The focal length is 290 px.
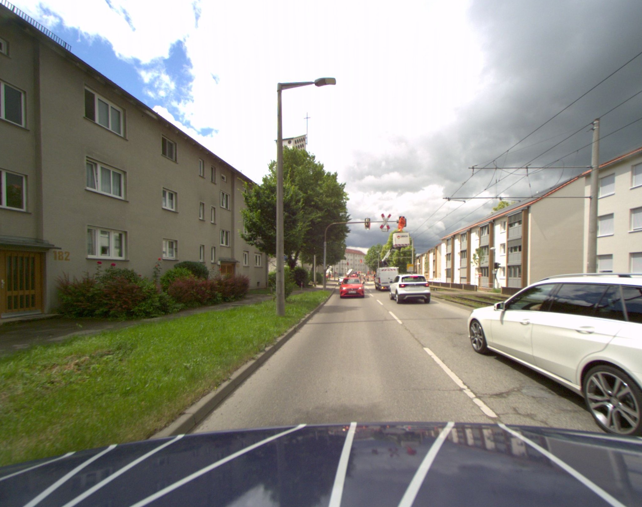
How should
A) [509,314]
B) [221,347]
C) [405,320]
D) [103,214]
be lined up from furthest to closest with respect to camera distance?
[103,214], [405,320], [221,347], [509,314]

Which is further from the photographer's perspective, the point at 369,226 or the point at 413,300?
the point at 369,226

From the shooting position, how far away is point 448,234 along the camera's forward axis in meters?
52.1

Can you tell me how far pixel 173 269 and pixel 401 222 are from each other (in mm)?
15766

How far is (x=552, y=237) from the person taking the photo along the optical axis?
2504cm

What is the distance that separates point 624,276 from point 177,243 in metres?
26.5

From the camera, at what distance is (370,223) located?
2385cm

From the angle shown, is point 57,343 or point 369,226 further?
point 369,226

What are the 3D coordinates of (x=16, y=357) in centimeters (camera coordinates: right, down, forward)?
(-600, 210, 636)

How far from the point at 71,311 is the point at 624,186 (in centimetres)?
2873

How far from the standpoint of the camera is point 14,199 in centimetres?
1096

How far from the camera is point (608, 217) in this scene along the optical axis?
17325 mm

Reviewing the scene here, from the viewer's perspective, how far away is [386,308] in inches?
527

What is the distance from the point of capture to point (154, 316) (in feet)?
35.8

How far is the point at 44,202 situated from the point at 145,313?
4.76 meters

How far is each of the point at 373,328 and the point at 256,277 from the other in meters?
18.6

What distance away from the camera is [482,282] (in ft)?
97.8

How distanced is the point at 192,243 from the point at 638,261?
26.3 m

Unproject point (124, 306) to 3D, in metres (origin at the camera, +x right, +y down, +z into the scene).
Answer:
(-6.40, 1.81, 10.29)

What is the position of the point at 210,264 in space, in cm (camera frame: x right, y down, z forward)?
(-687, 81, 1932)

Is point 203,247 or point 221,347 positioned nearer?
point 221,347

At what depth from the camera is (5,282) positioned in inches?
382

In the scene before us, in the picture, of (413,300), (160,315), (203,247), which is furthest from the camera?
(203,247)
